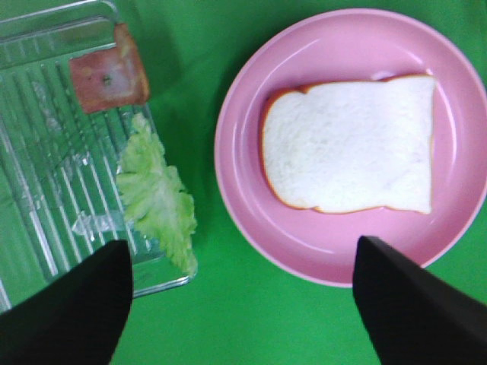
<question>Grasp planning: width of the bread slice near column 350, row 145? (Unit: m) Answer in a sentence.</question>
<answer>It's about 0.128 m across.</answer>
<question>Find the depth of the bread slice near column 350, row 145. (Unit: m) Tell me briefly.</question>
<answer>About 0.277 m.</answer>
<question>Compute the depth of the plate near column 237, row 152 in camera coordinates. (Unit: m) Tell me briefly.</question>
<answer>Around 0.289 m.</answer>
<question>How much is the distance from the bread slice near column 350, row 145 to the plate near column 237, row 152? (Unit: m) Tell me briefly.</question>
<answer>About 0.085 m.</answer>
